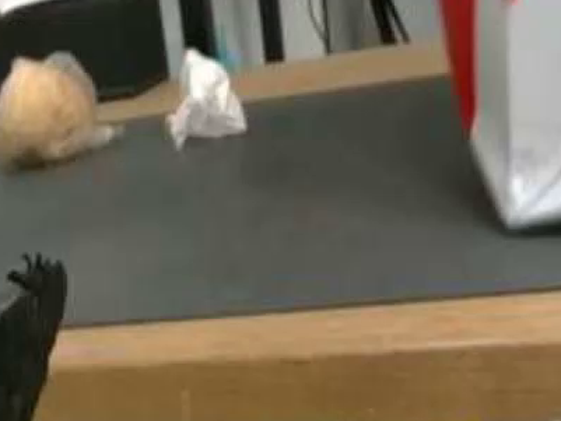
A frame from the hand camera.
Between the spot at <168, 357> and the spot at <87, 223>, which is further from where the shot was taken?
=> The spot at <87, 223>.
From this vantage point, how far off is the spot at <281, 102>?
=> Approximately 61.3 centimetres.
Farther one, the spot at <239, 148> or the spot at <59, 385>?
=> The spot at <239, 148>.
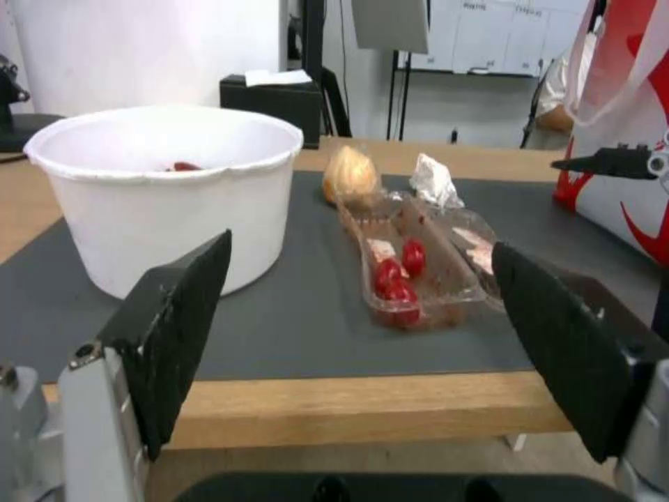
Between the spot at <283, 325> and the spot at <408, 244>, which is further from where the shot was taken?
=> The spot at <408, 244>.
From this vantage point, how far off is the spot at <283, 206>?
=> Approximately 31.4 centimetres.
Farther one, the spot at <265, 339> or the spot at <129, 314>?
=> The spot at <265, 339>.
